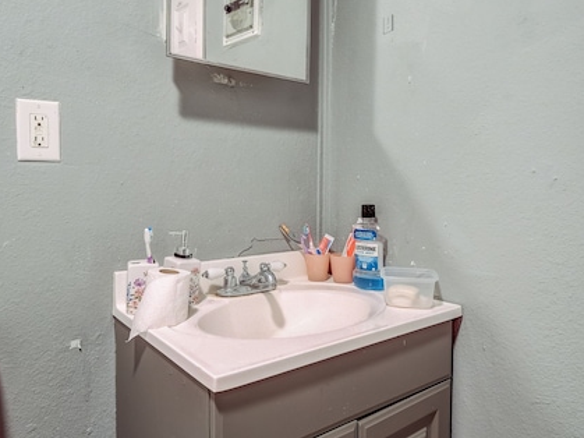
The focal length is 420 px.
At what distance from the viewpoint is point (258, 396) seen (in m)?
0.62

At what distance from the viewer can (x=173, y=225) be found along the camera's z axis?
0.97 m

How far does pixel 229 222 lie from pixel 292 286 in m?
0.22

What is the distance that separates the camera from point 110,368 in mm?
908

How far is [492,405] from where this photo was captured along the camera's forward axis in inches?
34.3

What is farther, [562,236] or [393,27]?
[393,27]

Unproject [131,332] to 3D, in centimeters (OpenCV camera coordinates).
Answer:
(-28, 19, 74)

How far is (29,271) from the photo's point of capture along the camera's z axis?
803 mm

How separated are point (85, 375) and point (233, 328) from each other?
0.32 meters

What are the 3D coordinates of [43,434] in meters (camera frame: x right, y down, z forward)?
(-0.48, 0.42, 0.84)

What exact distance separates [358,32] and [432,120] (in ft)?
1.13

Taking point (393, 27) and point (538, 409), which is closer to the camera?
point (538, 409)

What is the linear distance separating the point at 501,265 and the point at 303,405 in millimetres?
475

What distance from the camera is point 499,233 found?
84cm

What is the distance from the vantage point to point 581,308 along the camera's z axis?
2.44 ft

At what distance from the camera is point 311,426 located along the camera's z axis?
2.24 feet

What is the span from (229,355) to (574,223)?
62 cm

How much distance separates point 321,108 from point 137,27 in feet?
1.76

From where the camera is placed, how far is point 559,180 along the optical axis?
754 mm

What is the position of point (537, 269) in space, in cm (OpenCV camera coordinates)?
(45, 9, 79)
